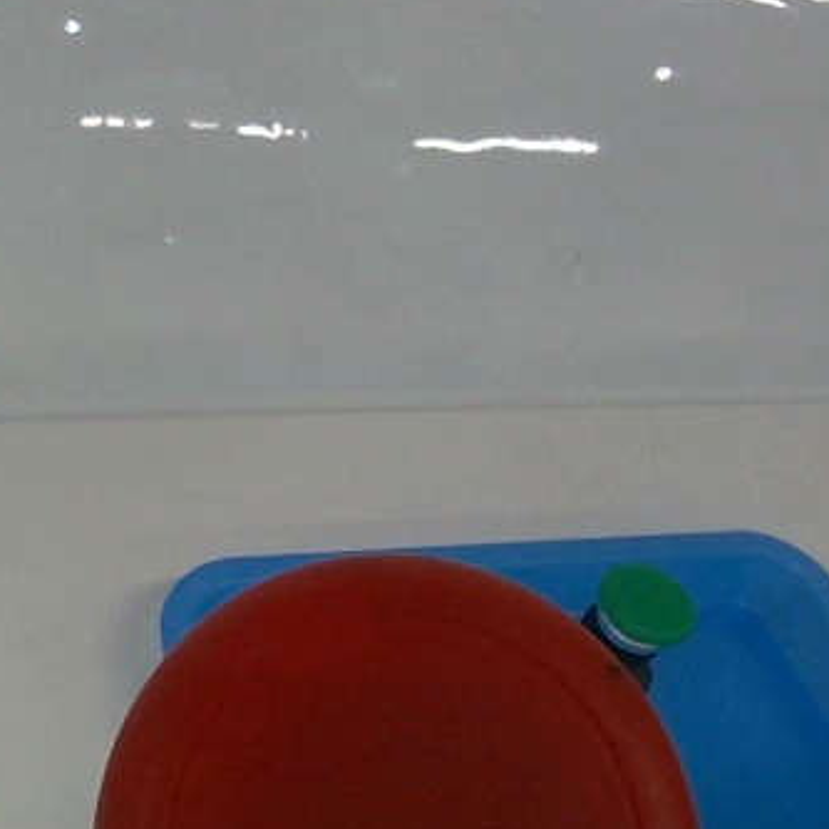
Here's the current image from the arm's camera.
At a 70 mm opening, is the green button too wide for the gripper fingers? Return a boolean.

false

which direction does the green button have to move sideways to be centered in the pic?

left

